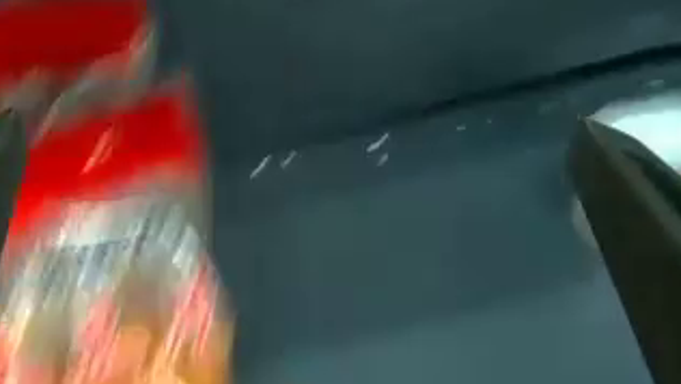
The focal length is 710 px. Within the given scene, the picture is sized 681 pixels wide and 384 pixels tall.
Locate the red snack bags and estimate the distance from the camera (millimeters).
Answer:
[100,333], 340 millimeters

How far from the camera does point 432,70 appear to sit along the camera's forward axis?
1.831ft

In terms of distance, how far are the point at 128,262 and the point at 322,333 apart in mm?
148

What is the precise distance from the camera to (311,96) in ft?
1.727

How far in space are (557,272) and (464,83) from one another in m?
0.168

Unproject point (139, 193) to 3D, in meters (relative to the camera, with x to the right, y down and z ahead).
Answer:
(-0.112, 0.001, 0.376)

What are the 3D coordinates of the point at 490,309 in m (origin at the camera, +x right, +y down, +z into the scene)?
(0.095, 0.077, 0.478)

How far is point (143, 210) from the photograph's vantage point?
373 mm

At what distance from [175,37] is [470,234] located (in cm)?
25.6

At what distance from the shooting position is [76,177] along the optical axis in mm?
365

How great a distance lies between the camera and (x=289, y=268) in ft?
1.640

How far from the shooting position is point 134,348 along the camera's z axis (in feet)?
1.125

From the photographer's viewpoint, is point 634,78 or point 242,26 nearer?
point 242,26

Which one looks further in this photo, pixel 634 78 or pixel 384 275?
pixel 634 78

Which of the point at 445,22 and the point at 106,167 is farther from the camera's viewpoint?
the point at 445,22

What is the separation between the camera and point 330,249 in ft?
1.700

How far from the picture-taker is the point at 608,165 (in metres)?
0.117
